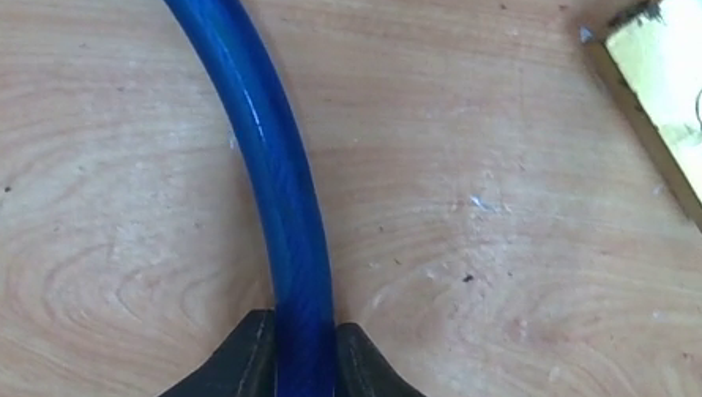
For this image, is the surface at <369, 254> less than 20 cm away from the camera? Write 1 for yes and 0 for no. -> 1
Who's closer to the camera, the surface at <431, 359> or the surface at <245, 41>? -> The surface at <245, 41> sits closer.
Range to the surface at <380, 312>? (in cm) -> Estimated at 15.1 cm.
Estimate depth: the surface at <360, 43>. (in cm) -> Around 14.1 cm.
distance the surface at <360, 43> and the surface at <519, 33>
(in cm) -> Close to 3.3 cm.
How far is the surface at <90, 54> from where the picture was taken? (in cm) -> I'd say 13.5 cm.
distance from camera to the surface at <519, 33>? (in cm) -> I'd say 14.4 cm.
